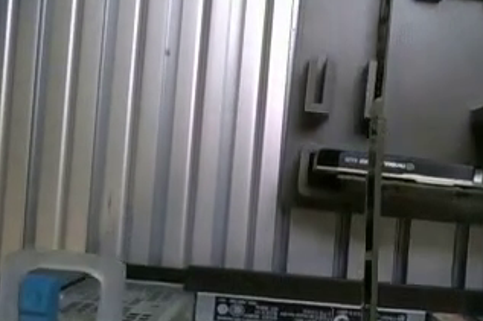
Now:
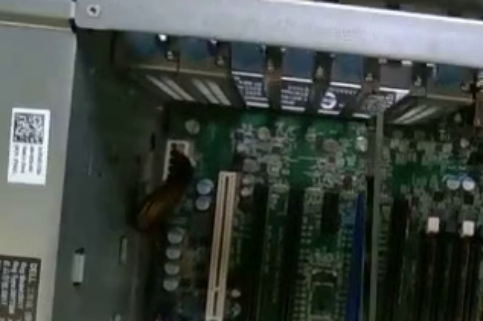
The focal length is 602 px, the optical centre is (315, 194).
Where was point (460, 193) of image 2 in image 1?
out of view
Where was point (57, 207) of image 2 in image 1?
out of view
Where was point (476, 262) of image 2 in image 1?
out of view
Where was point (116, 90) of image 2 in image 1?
out of view
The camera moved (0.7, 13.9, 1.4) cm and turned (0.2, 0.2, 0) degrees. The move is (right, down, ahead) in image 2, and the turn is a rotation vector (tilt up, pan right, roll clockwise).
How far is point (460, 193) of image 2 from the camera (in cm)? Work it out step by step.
In image 1: out of view, so can't triangulate
Depth by eye ≈ 36.4 cm
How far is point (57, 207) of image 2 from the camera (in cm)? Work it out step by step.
In image 1: out of view, so can't triangulate
Depth by eye ≈ 20.8 cm
